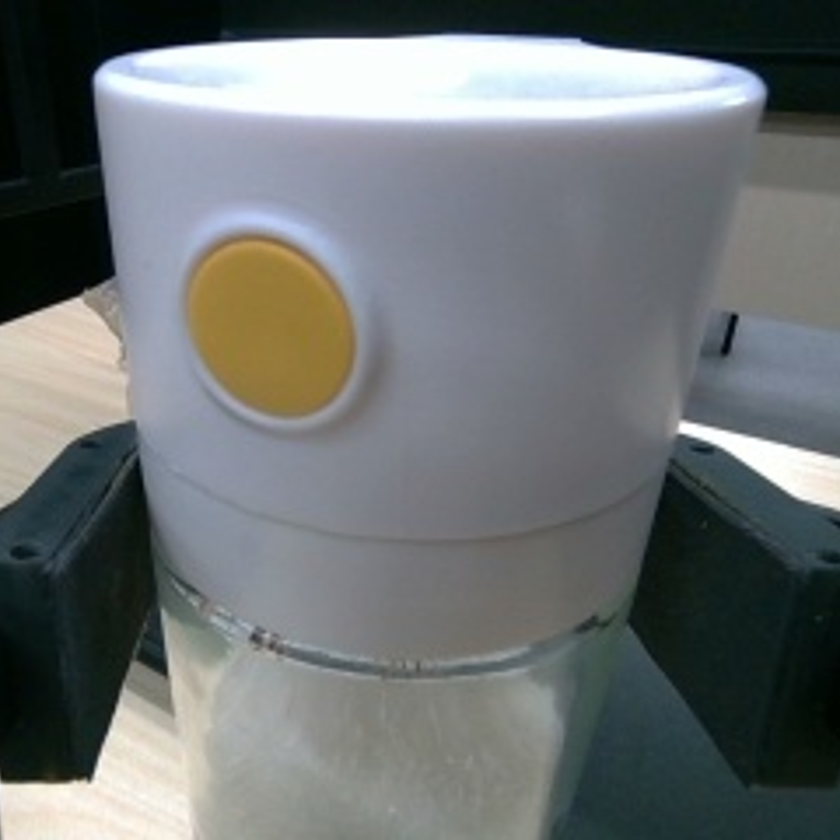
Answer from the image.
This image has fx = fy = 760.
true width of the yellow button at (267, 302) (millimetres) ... 12
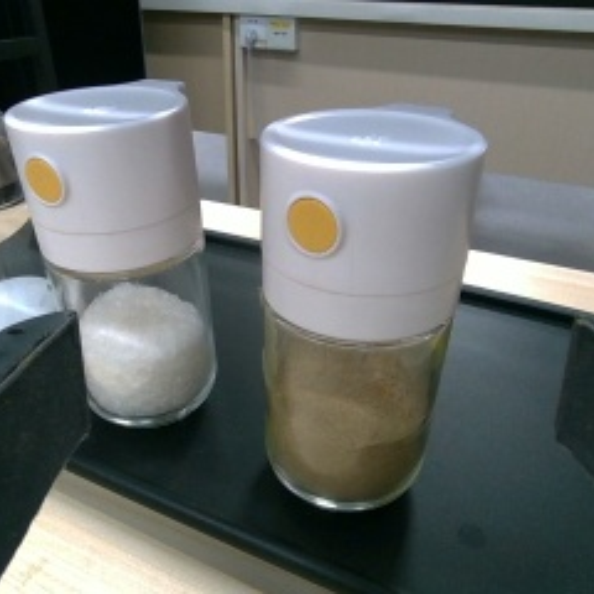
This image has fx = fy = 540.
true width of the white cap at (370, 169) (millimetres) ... 53
